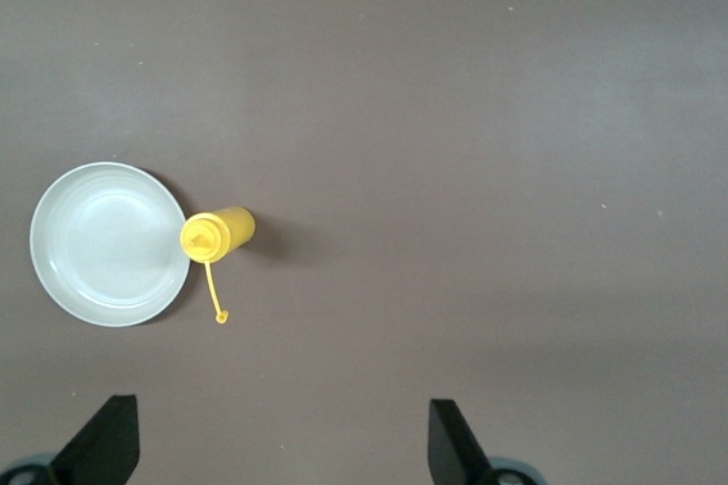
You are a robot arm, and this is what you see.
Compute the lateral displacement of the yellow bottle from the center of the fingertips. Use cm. Left by 8.5 cm
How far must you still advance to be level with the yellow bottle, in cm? About 29.7 cm
